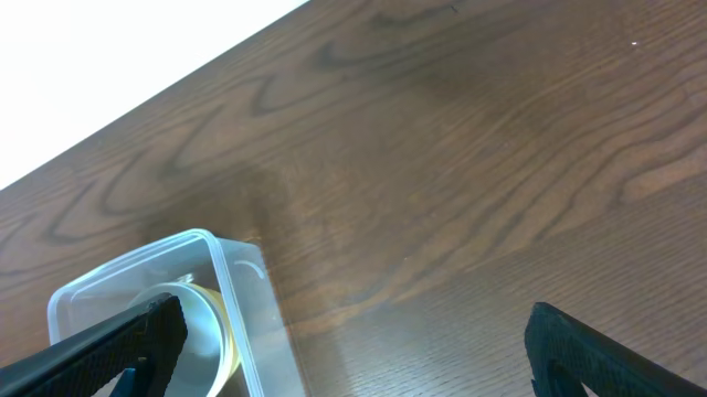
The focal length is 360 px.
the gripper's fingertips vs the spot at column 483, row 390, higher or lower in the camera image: higher
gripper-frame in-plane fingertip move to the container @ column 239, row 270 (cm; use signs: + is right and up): -11.4, -14.8
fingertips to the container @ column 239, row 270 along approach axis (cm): 22.7
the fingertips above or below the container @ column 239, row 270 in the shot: below
